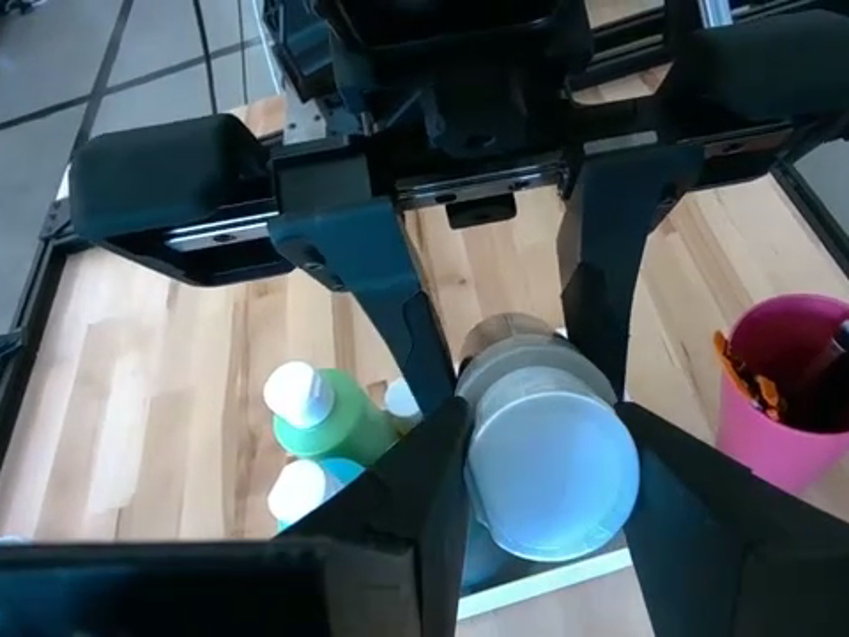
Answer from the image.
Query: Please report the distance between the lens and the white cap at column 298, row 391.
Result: 0.27 m
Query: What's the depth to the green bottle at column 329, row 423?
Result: 0.29 m
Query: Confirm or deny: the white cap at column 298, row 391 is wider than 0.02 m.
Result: yes
